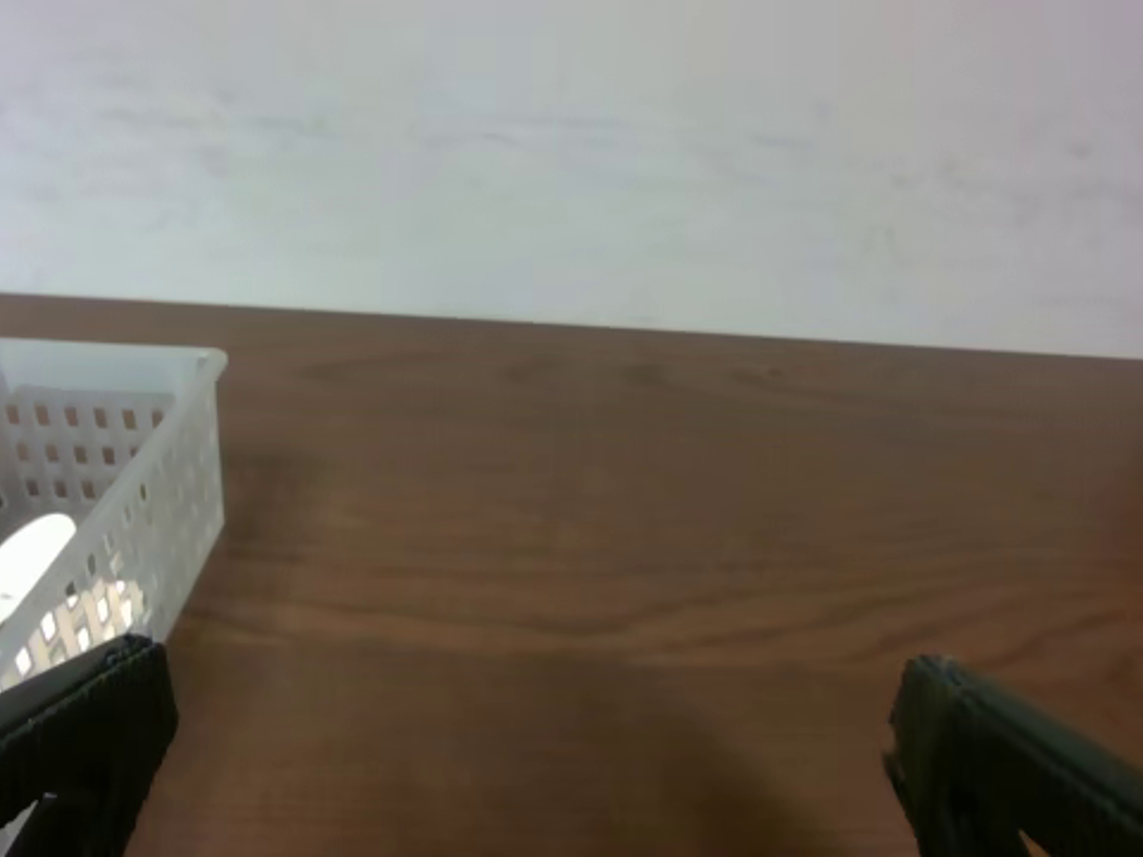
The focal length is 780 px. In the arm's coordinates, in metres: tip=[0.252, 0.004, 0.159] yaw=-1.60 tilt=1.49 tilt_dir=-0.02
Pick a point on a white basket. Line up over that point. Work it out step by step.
White basket: pixel (34, 486)
Spot straight below the gripper: below the image
Offset right in the image ≈ -0.241 m
Offset up in the image ≈ 0.242 m
Image right, in the arm's axes = (cos(yaw), sin(yaw)) = (cos(-1.60), sin(-1.60)) = (-0.029, -1.000)
Image up, in the arm's axes = (-sin(yaw), cos(yaw)) = (1.000, -0.029)
Move = offset right × image right + offset up × image up = -0.241 × (-0.029, -1.000) + 0.242 × (1.000, -0.029) = (0.249, 0.234) m
New position = tip + move = (0.252, 0.004) + (0.249, 0.234) = (0.501, 0.238) m
Length of the move = √(0.249² + 0.234²) = 0.342 m
Lined up already (within 0.02 m)? 0.342 ≥ 0.02, so no
